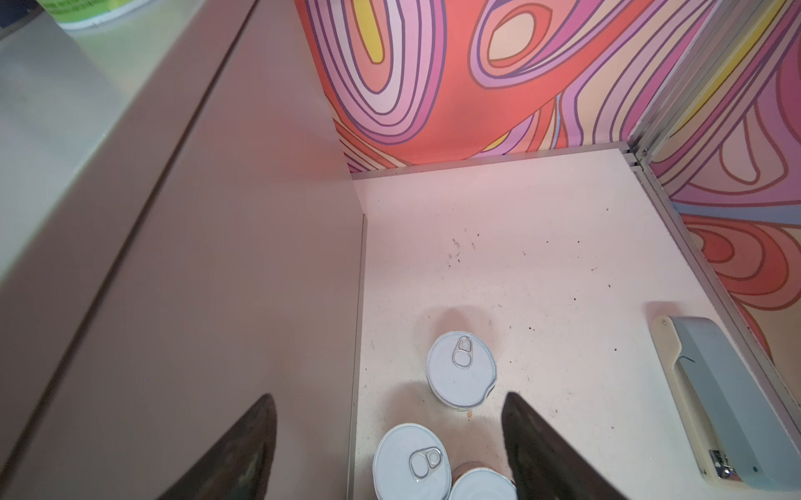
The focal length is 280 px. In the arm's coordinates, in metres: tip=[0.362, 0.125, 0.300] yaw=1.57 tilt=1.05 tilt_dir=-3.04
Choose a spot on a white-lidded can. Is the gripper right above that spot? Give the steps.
White-lidded can: at (410, 461)
Spot straight below the gripper: (419, 431)
Offset right in the image ≈ -0.010 m
Offset up in the image ≈ -0.023 m
Image right, in the arm's axes = (cos(yaw), sin(yaw)) = (cos(1.57), sin(1.57)) = (0.001, 1.000)
Image up, in the arm's axes = (-sin(yaw), cos(yaw)) = (-1.000, 0.001)
Move = offset right * image right + offset up * image up = -0.010 * (0.001, 1.000) + (-0.023) * (-1.000, 0.001) = (0.023, -0.010) m
Target = tip + move = (0.362, 0.125) + (0.023, -0.010) = (0.385, 0.115) m
Distance to move = sqrt(0.023^2 + (-0.010)^2) = 0.025 m
Lined up (within 0.02 m)? 0.025 >= 0.02, so no
